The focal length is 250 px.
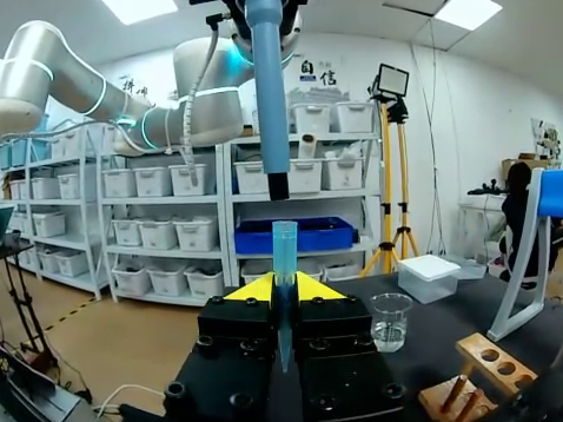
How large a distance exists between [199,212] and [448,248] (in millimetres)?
2684

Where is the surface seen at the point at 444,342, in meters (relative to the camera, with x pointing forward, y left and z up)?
(0.296, -0.258, -0.222)

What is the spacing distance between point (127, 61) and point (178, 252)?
2277 millimetres

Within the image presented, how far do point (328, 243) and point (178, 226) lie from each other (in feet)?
3.607

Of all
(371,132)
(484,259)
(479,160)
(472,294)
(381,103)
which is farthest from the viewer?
(479,160)

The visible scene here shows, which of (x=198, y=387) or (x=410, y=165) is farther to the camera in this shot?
(x=410, y=165)

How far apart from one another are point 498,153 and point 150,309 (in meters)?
4.265

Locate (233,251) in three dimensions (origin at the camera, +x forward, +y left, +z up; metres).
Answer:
(1.778, 0.346, -0.299)

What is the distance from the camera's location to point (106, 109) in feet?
1.460

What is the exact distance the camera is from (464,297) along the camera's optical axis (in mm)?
408

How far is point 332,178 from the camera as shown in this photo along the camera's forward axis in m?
1.735

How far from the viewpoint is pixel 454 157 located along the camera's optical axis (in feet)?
7.392

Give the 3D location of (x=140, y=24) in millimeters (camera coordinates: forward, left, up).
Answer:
(1573, 1373, 1722)

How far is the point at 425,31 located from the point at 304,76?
150.7 centimetres

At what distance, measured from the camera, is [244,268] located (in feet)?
6.583

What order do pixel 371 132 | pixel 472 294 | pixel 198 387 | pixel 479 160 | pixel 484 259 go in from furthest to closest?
pixel 479 160, pixel 484 259, pixel 371 132, pixel 472 294, pixel 198 387

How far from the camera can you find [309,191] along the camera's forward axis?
5.593 ft

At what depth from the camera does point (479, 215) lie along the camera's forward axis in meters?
2.203

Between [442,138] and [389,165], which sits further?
[442,138]

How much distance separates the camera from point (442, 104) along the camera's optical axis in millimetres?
2190

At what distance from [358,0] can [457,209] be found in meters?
2.405

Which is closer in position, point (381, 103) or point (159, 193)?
point (381, 103)

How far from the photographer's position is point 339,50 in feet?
6.966
